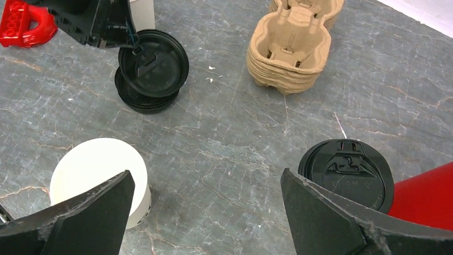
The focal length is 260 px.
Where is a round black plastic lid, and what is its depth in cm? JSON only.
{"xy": [154, 65], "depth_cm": 35.8}
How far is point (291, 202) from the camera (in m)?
0.132
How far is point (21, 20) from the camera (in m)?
0.440
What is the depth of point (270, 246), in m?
0.330
